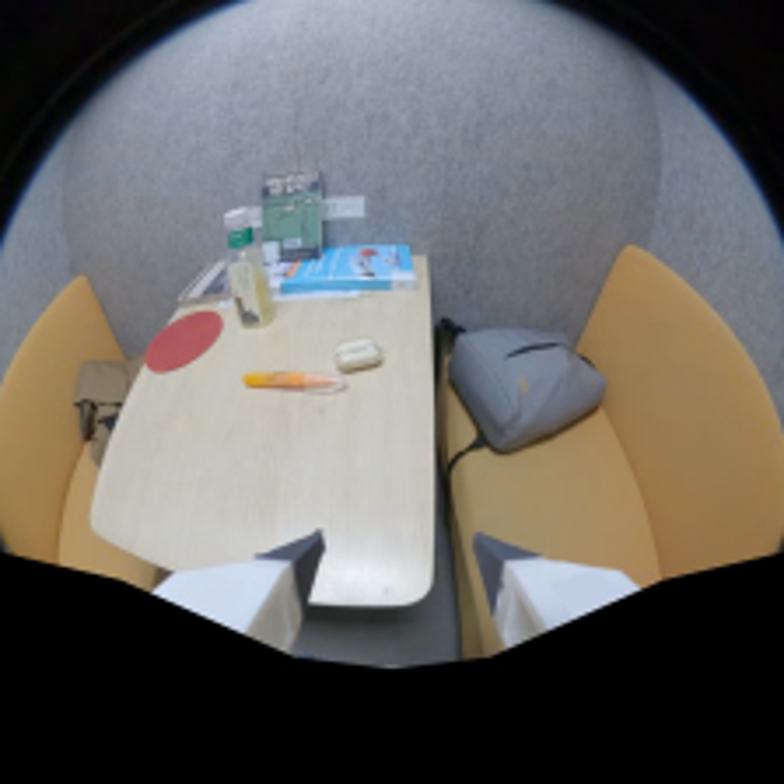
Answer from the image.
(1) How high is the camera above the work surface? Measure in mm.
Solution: It's 275 mm up.
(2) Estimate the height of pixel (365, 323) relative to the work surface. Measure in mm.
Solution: It's 0 mm up.
